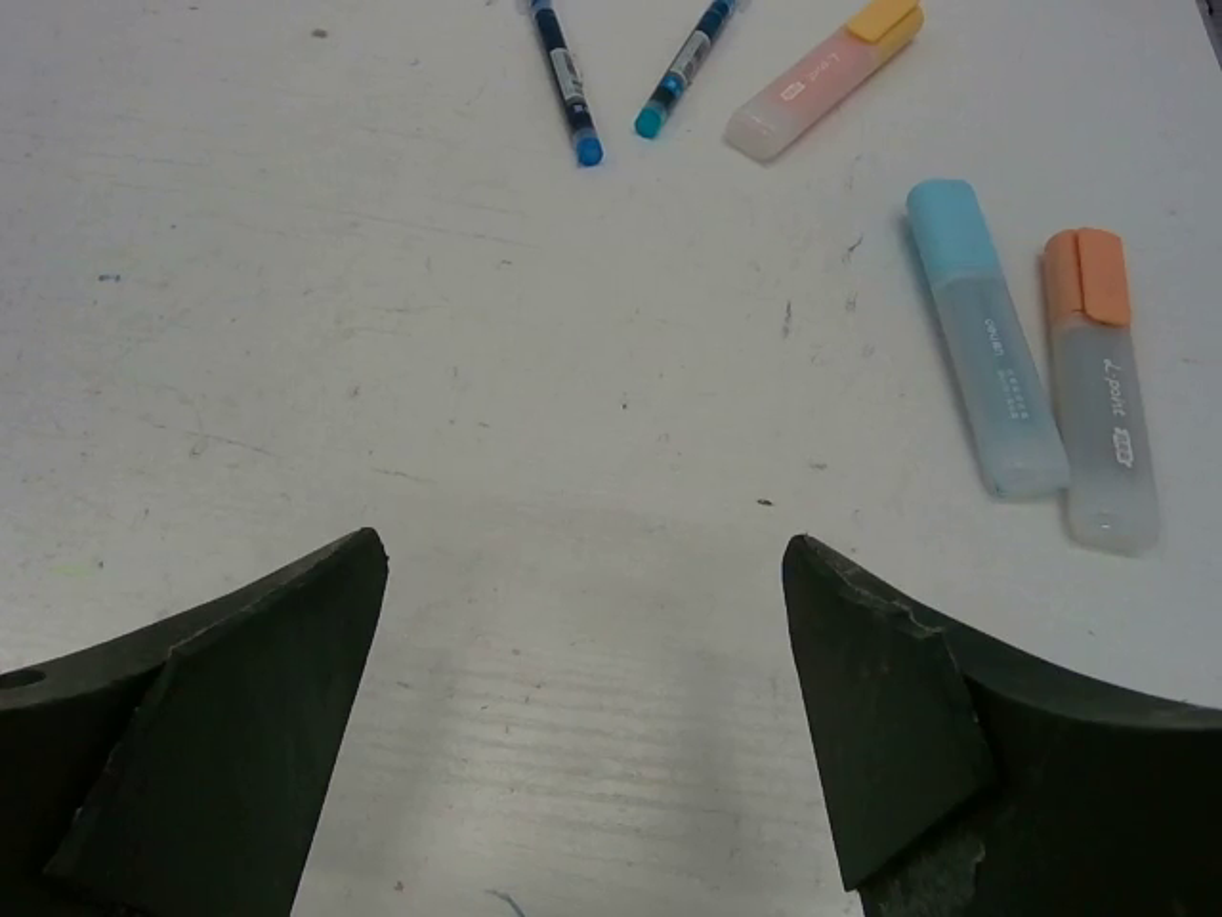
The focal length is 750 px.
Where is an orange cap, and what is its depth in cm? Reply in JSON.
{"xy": [1083, 258], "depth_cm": 25.0}
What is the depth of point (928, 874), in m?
0.08
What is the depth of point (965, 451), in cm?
23.1
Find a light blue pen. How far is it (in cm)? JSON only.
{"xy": [684, 65], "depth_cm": 29.8}
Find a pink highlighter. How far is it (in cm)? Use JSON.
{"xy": [816, 85], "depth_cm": 29.1}
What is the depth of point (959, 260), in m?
0.25
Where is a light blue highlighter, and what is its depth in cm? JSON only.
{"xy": [1020, 453], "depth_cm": 21.9}
